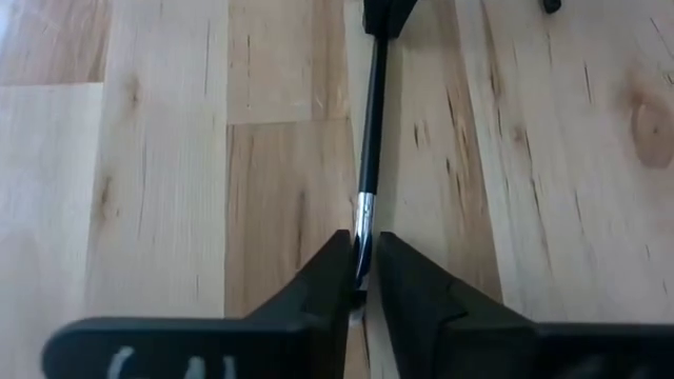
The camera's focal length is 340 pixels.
Input: What is the depth value of the surface at 214,101 in millimetres? Answer in JSON.
Output: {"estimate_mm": 94}
Input: How far off is the surface at 156,267 from the surface at 26,202 in millimetres? Answer in JSON.
Output: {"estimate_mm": 38}
Input: please estimate depth for the surface at 26,202
Report lengths in millimetres. Answer in JSON.
Output: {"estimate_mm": 88}
Input: What depth would a depth sensor at the camera report for the surface at 215,302 in millimetres? Answer in JSON.
Output: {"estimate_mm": 86}
